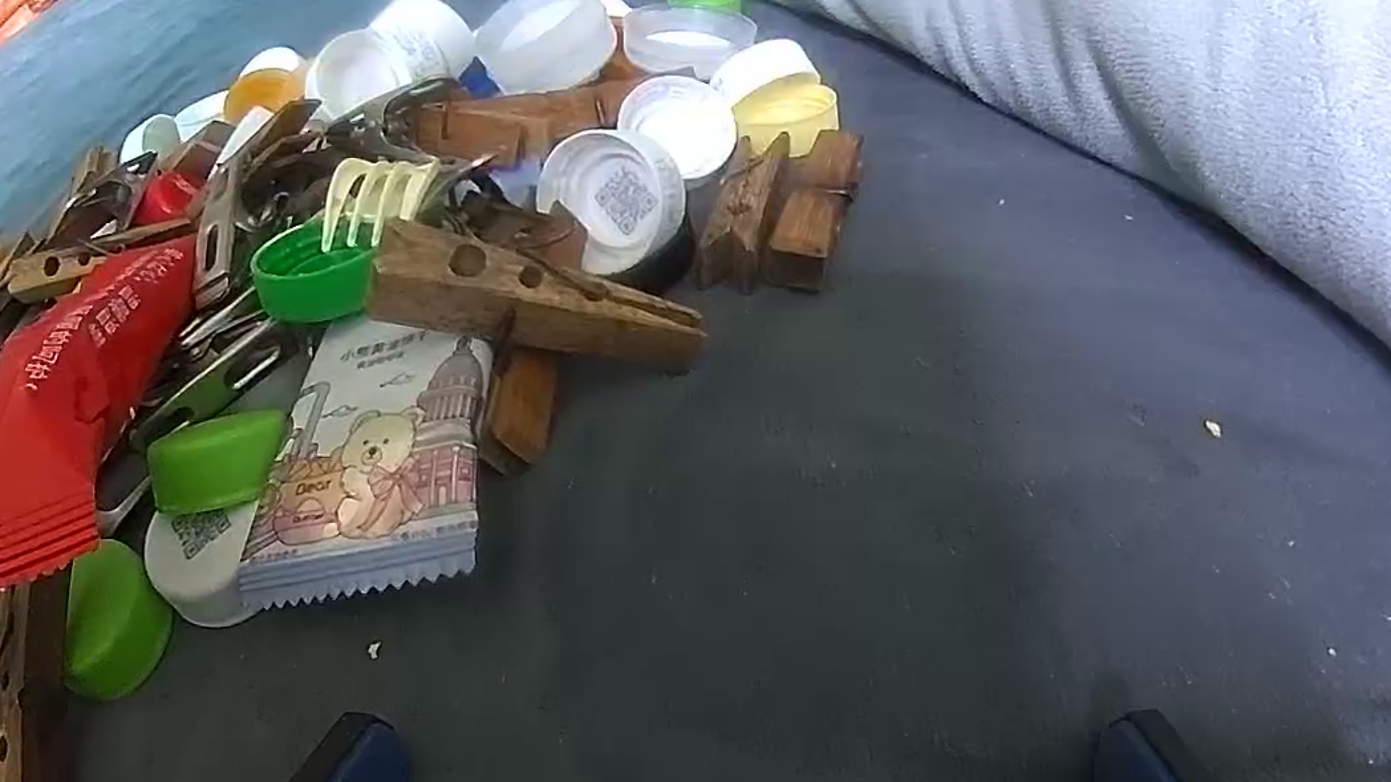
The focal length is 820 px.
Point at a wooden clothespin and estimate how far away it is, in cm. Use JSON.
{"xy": [437, 278], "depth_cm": 12.1}
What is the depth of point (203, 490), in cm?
11.9
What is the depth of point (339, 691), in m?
0.111
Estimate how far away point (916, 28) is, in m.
0.221
